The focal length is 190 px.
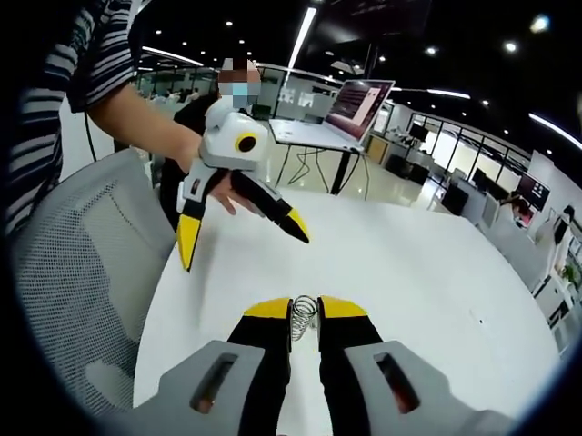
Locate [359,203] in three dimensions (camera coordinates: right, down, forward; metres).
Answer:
(0.188, -0.038, 0.568)

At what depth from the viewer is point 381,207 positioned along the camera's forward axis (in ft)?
1.91

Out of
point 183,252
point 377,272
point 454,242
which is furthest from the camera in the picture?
point 454,242

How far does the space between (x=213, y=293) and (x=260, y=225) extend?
0.18 m

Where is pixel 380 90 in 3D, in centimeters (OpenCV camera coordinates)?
(25.4, -38.6, 46.3)

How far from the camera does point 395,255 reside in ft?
1.24

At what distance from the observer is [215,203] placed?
40.6cm

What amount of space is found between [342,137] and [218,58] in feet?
18.94

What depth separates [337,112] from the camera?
683 millimetres

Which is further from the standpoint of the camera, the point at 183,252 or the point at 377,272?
the point at 377,272

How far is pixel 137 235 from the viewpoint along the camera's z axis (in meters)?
0.21

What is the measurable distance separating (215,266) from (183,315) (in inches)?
3.75

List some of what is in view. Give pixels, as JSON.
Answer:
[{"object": "spring", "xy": [305, 326]}]

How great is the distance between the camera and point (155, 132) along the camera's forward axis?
0.20 m

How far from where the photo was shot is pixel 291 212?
25.9 centimetres

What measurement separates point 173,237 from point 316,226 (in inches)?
11.27

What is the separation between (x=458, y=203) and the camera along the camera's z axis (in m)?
3.35

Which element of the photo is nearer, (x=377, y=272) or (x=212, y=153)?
(x=212, y=153)
